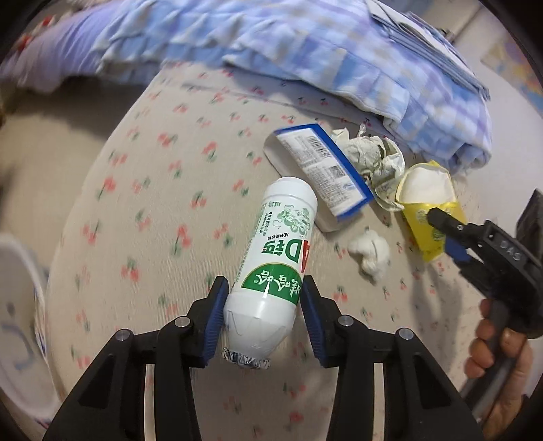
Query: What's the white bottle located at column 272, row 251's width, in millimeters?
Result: Something like 30 millimeters.
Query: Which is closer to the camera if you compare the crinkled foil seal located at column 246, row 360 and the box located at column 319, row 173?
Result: The crinkled foil seal is nearer the lens.
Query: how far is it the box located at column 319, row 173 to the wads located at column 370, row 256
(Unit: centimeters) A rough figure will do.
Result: About 8 centimeters.
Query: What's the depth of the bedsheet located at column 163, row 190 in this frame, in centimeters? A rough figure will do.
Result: I'd estimate 14 centimeters.
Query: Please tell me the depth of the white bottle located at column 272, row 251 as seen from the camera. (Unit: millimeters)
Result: Close to 99 millimeters.
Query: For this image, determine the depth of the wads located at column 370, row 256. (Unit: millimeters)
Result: The camera is 158 millimeters from the wads located at column 370, row 256.
